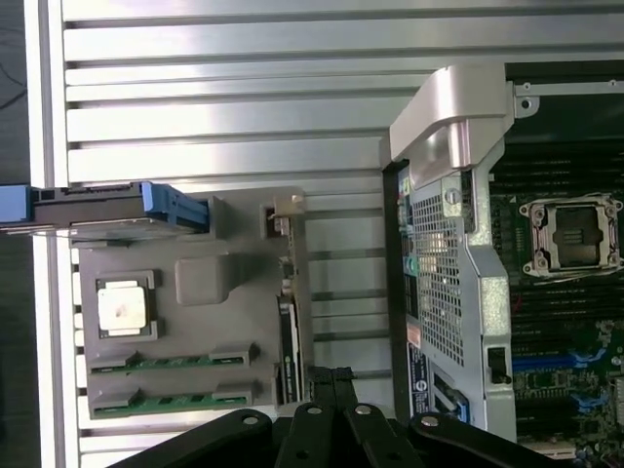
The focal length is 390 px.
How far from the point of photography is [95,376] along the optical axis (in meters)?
0.362

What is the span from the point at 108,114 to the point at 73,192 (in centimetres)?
19.4

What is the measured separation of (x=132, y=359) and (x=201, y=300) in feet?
0.579

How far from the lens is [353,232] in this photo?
377mm

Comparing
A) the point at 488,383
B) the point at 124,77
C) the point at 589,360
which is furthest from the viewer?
the point at 124,77

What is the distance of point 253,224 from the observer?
369 mm

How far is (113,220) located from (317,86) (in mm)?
245

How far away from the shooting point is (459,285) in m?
0.236

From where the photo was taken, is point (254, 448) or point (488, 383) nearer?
point (254, 448)

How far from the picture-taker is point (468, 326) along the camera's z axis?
0.741 feet

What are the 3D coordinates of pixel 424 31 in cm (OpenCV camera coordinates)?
(11.4, -20.9, 38.5)

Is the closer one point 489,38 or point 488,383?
point 488,383

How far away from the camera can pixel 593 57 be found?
0.388 meters

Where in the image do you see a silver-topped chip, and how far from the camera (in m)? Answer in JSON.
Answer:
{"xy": [125, 304], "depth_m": 0.350}

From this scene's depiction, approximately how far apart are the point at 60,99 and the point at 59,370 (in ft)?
0.871

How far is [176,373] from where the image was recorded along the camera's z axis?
36.2cm

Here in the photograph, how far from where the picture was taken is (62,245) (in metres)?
0.371

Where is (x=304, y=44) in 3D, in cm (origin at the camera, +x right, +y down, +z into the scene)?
(-0.7, -19.4, 38.2)
